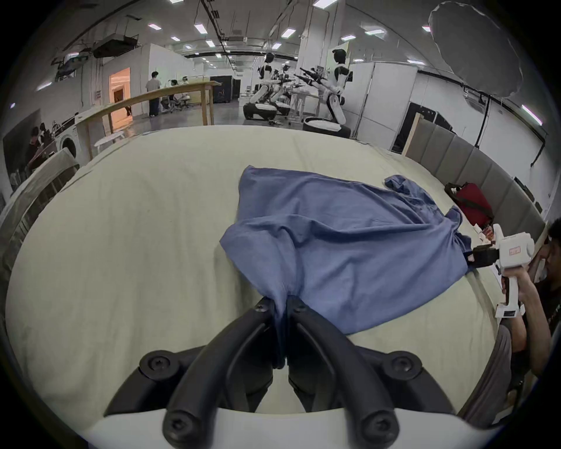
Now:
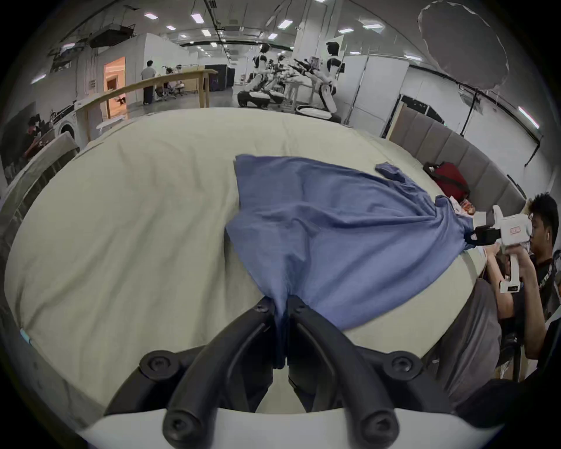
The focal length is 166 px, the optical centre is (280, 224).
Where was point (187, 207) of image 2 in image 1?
[169, 330]
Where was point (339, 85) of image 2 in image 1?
[346, 95]
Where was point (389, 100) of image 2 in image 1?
[399, 109]
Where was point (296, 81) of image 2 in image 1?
[302, 91]
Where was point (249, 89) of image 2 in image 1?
[255, 100]
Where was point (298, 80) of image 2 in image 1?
[304, 90]
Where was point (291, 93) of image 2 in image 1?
[297, 104]
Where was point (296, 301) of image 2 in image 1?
on the gripper
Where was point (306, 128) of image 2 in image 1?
[322, 153]
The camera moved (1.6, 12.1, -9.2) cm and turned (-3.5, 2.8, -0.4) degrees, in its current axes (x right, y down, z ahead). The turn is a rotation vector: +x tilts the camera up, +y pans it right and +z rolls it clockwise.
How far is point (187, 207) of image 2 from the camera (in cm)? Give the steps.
Match in image 1: (169, 330)
Lens distortion: too large to triangulate
Depth ≈ 20.9 cm
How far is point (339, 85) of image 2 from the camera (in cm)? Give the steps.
Match in image 1: (346, 95)
Lens distortion: too large to triangulate
Depth ≈ 279.7 cm
